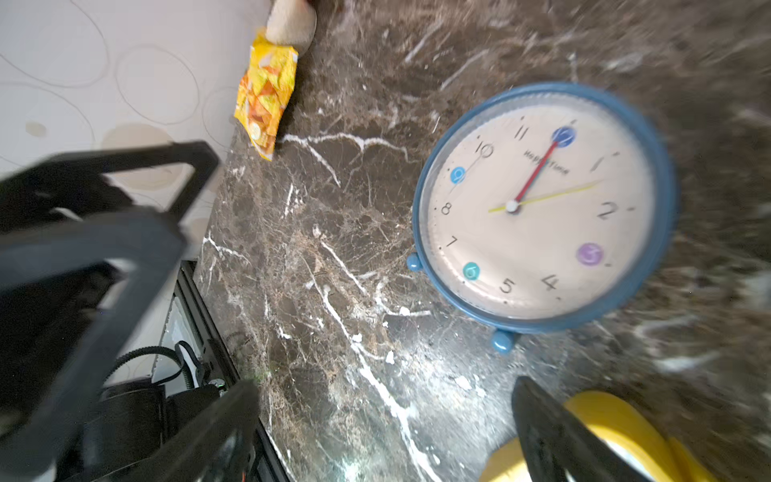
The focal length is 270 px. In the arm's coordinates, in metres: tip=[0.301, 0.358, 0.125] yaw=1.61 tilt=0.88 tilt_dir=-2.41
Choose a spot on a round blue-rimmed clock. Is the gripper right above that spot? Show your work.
Round blue-rimmed clock: pixel (544, 208)
Going straight down, the gripper lands at: (486, 344)
Offset right in the image ≈ 0.044 m
Offset up in the image ≈ 0.074 m
Image right, in the arm's axes = (cos(yaw), sin(yaw)) = (cos(1.61), sin(1.61)) = (-0.039, 0.999)
Image up, in the arm's axes = (-sin(yaw), cos(yaw)) = (-0.999, -0.039)
Move = offset right * image right + offset up * image up = 0.044 * (-0.039, 0.999) + 0.074 * (-0.999, -0.039) = (-0.076, 0.041) m
Target = tip + move = (0.301, 0.358) + (-0.076, 0.041) = (0.225, 0.399) m
Distance to move = sqrt((-0.076)^2 + 0.041^2) = 0.086 m
Lined up (within 0.02 m)? 0.086 >= 0.02, so no
